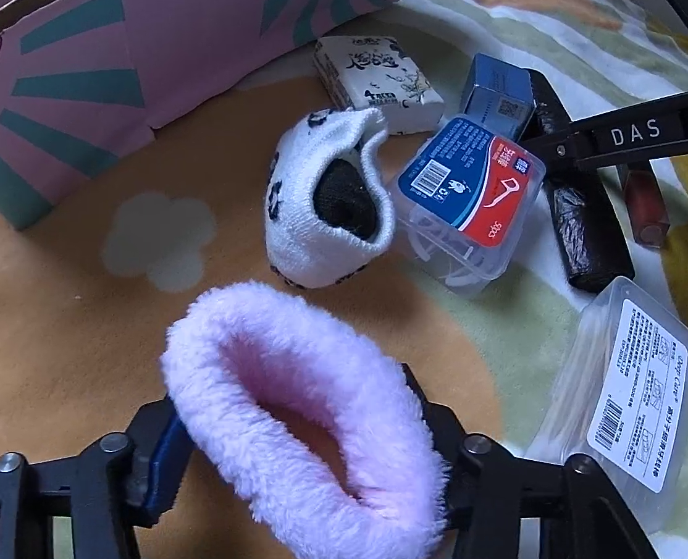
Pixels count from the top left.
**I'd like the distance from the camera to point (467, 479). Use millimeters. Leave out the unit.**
76

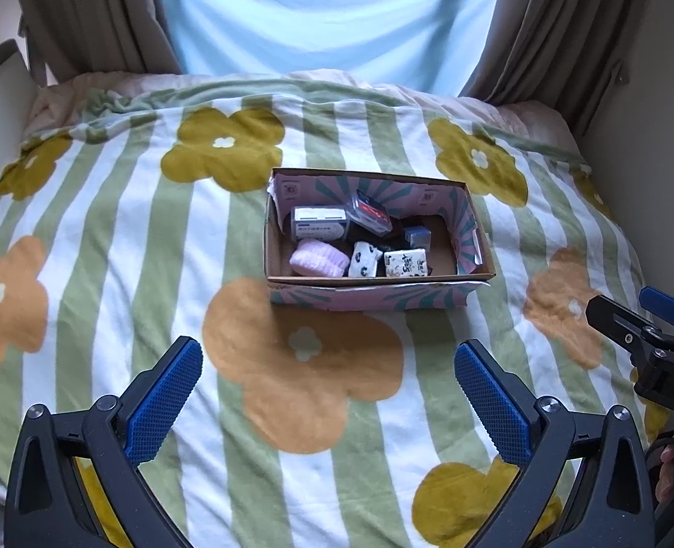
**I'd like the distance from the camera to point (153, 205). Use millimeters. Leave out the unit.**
456

